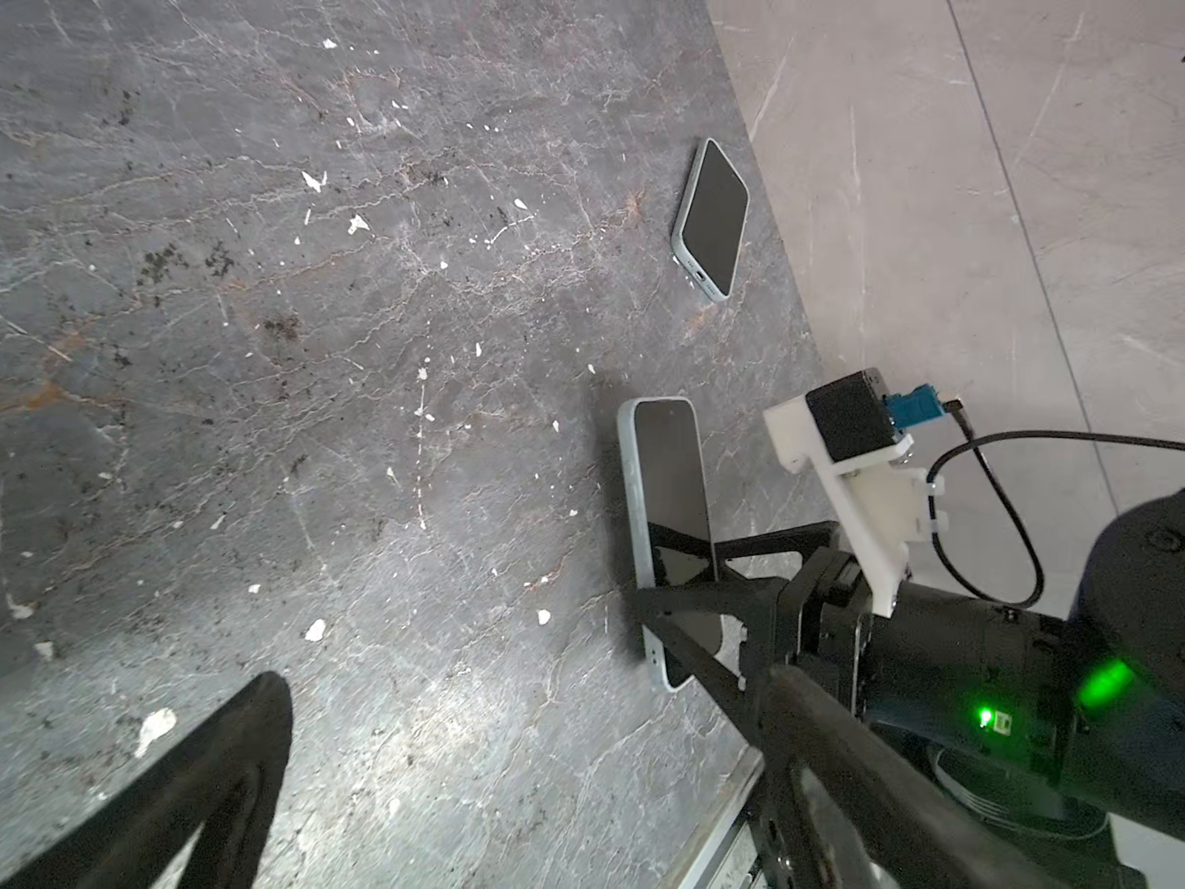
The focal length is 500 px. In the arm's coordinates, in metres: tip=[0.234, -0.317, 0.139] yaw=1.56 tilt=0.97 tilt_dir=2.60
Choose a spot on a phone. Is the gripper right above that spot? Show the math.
Phone: at (709, 227)
Where the gripper would land: (326, 657)
Error right in the image ~ 0.284 m
Error up in the image ~ 0.307 m
Image right, in the arm's axes = (cos(yaw), sin(yaw)) = (cos(1.56), sin(1.56)) = (0.011, 1.000)
Image up, in the arm's axes = (-sin(yaw), cos(yaw)) = (-1.000, 0.011)
Move = error right * image right + error up * image up = 0.284 * (0.011, 1.000) + 0.307 * (-1.000, 0.011) = (-0.304, 0.287) m
Goal = tip + move = (0.234, -0.317) + (-0.304, 0.287) = (-0.070, -0.030) m
Distance to move = sqrt((-0.304)**2 + 0.287**2) = 0.418 m
Lined up (within 0.02 m)? 0.418 >= 0.02, so no
